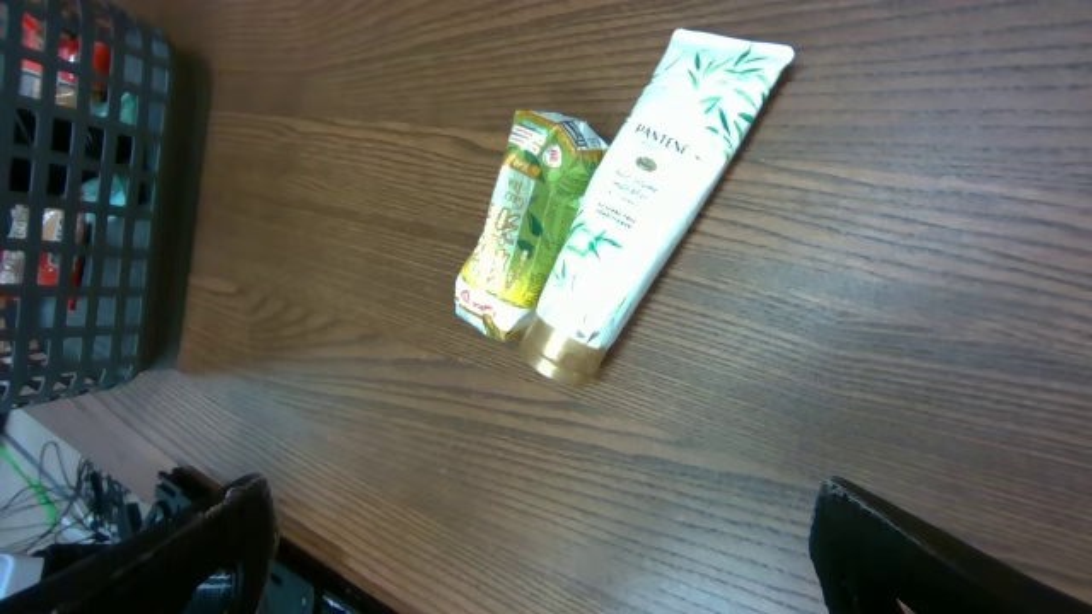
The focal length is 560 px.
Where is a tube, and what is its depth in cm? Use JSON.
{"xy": [719, 70], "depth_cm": 29.6}
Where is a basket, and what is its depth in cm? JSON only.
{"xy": [86, 60], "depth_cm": 44.7}
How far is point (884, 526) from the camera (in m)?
0.075
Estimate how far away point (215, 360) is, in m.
0.541
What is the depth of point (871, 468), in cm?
27.6
